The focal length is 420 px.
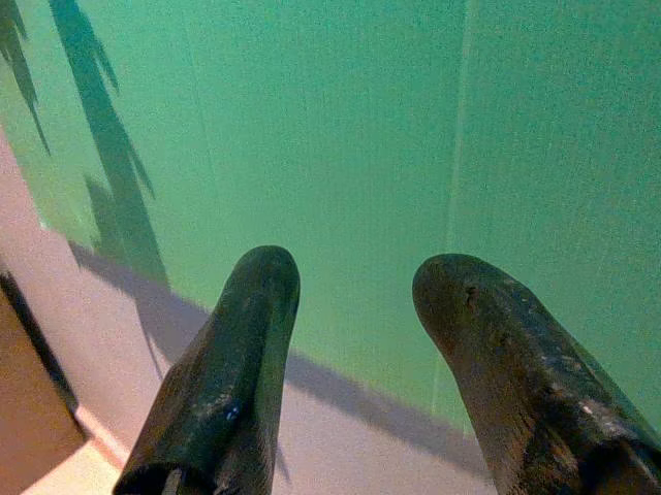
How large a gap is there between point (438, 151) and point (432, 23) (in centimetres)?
3.3

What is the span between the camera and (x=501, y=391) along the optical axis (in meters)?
0.067

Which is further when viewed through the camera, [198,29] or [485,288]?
[198,29]

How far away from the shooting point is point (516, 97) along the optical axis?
0.099 metres

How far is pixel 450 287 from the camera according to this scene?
0.086 m

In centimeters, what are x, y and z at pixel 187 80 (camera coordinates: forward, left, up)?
(16.9, 5.9, 6.6)

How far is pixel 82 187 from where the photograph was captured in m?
0.288

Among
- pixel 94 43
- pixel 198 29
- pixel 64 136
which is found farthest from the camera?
pixel 64 136

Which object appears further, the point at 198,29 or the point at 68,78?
the point at 68,78

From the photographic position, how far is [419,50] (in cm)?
10.9

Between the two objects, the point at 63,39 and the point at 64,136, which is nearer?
the point at 63,39

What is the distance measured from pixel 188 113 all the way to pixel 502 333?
0.158 m

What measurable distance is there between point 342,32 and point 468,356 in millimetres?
95

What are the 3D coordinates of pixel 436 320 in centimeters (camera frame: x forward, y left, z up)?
(9.4, -2.4, -1.8)

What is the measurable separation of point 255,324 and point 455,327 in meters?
0.041

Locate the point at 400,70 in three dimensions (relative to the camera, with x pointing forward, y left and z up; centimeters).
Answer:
(11.4, -1.9, 4.8)

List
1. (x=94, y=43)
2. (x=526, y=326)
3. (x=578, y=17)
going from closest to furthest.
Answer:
(x=526, y=326) → (x=578, y=17) → (x=94, y=43)

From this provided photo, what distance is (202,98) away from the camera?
167 mm

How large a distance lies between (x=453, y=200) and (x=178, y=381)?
0.088m

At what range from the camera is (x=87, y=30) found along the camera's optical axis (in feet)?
0.659

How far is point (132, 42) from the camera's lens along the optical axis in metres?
0.182

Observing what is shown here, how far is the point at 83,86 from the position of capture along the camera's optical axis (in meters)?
0.227

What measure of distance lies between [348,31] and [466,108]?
0.041 meters
